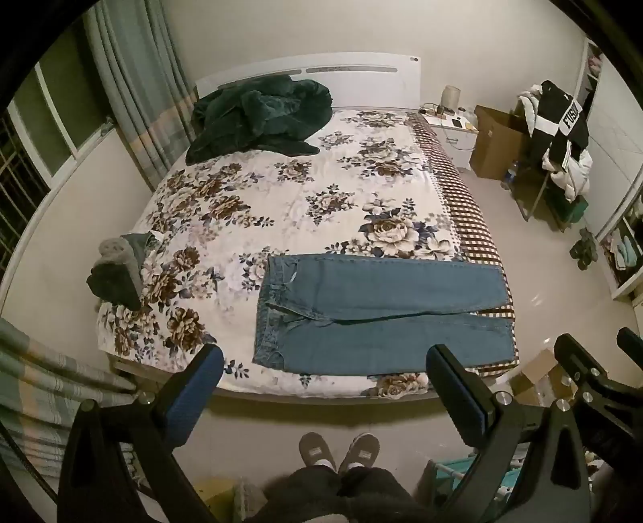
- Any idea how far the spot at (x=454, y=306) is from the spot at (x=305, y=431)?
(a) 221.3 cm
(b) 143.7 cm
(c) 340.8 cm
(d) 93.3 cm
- (d) 93.3 cm
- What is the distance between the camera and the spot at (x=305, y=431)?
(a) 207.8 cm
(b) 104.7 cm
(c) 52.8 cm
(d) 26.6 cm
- (b) 104.7 cm
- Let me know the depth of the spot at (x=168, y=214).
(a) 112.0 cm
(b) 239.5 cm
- (a) 112.0 cm
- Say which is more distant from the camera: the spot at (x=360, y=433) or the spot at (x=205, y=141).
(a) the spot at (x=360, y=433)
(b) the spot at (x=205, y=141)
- (b) the spot at (x=205, y=141)
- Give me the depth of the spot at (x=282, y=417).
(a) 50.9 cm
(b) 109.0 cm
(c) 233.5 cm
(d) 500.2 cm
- (b) 109.0 cm
